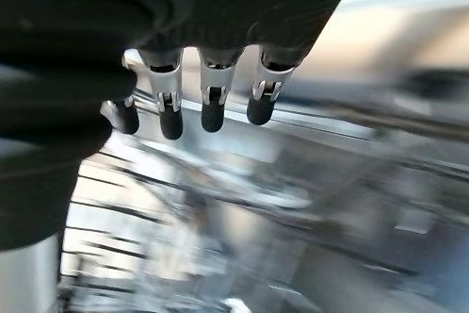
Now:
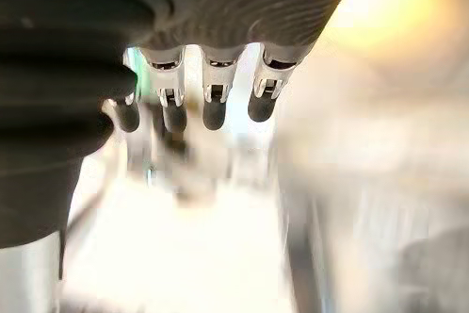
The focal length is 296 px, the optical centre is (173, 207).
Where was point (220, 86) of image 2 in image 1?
on the gripper
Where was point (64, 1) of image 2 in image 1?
on the gripper
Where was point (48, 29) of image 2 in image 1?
on the gripper
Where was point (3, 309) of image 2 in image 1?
on the gripper
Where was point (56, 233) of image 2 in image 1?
on the gripper
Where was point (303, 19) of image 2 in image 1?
on the gripper
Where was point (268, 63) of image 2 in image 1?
on the gripper
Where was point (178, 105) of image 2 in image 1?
on the gripper
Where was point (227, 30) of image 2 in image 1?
on the gripper
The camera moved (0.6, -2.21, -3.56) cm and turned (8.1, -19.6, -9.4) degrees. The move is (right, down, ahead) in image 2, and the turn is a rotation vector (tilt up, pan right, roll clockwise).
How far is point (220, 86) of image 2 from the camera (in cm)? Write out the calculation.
In image 1: it moves with the camera, so can't triangulate
Estimated depth ~ 15.5 cm
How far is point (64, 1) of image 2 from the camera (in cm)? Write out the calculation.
In image 1: it moves with the camera, so can't triangulate
Estimated depth ~ 5.0 cm
